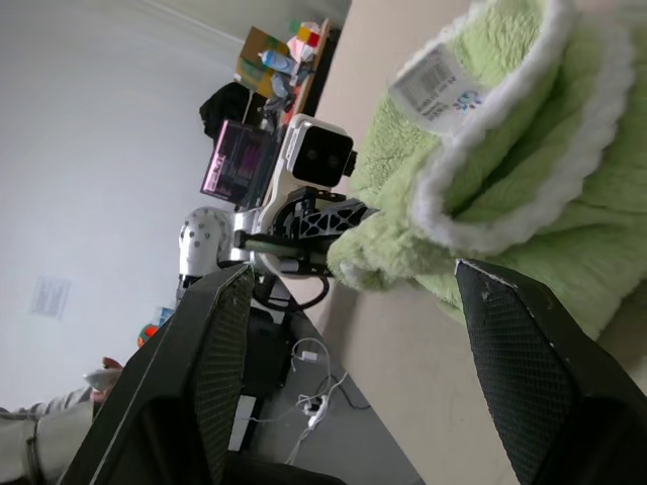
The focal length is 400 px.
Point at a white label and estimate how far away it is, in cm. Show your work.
Position in the image: (437, 80)
Edge pixels: (409, 117), (461, 66)
Size in pixels = sqrt((461 - 409)^2 + (117 - 66)^2) = 73 px
True size: about 3.0 cm
Depth = focal length * true size / size in pixels = 400 * 3.0 / 73 = 16.4 cm
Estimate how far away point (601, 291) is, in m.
0.12
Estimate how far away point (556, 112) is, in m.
0.12
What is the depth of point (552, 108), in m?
0.12
